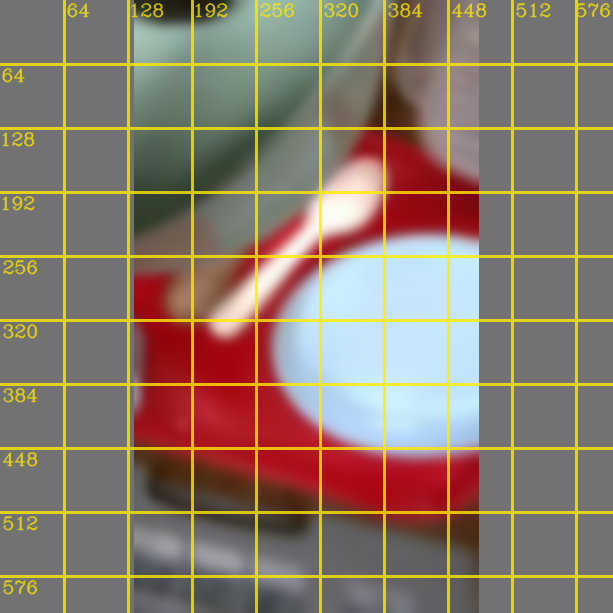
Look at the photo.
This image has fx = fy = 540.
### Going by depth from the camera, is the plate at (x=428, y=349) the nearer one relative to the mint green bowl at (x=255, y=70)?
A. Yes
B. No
B. No

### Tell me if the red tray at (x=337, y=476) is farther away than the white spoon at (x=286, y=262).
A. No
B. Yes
B. Yes

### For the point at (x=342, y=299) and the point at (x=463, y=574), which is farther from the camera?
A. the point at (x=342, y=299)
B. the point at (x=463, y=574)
B. the point at (x=463, y=574)

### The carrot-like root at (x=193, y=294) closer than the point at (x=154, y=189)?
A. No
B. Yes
A. No

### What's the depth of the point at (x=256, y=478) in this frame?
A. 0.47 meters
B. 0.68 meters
A. 0.47 meters

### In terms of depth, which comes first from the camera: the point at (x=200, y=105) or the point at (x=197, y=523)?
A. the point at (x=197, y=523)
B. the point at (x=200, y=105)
B. the point at (x=200, y=105)

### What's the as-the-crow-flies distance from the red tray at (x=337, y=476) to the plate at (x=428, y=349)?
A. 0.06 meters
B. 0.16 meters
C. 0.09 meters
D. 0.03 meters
B. 0.16 meters

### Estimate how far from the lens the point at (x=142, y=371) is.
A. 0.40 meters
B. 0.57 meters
A. 0.40 meters

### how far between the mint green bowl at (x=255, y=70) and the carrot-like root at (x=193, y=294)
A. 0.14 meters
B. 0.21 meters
B. 0.21 meters

